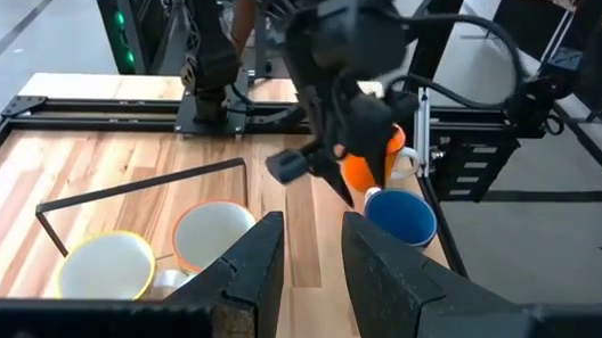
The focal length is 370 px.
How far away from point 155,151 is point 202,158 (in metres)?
0.086

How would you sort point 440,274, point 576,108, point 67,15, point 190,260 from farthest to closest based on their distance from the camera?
point 67,15
point 576,108
point 190,260
point 440,274

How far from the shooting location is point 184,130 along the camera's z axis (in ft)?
2.159

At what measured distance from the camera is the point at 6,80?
224.3cm

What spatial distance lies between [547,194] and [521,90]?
4.855 feet

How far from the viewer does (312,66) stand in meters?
0.369

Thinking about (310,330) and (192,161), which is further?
(192,161)

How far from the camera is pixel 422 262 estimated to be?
0.075 meters

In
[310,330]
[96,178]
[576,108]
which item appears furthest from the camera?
[576,108]

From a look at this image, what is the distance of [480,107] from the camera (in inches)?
29.88

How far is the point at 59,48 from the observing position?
254.9 centimetres

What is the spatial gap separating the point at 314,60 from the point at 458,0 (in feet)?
1.007

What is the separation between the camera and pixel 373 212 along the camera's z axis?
1.578ft

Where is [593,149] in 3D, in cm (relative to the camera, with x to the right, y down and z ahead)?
(166.8, -11.1, 217.1)

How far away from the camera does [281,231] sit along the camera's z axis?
91 mm

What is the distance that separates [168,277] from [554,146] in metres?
2.444

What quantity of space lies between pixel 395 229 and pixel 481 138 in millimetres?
356

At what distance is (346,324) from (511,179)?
5.988ft

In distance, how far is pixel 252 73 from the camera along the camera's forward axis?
805mm

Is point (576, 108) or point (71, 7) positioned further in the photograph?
point (71, 7)

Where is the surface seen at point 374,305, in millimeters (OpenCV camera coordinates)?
(16, 30, 81)

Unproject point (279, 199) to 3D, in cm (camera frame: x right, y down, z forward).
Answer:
(-3.5, 4.9, 59.0)
